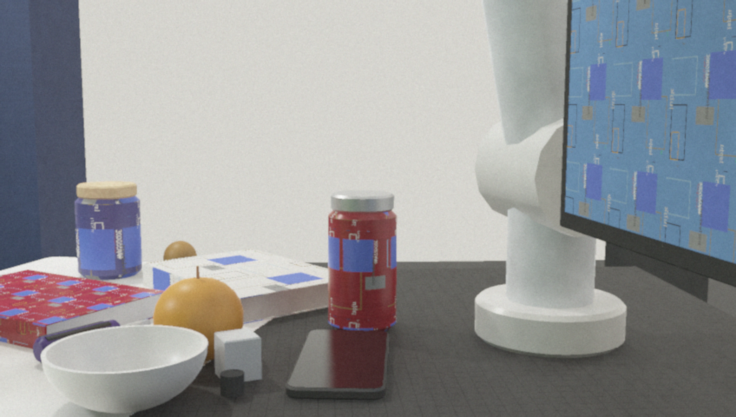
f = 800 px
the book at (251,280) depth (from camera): 0.813m.
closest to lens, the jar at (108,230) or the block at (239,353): The block.
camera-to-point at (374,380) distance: 0.570m.
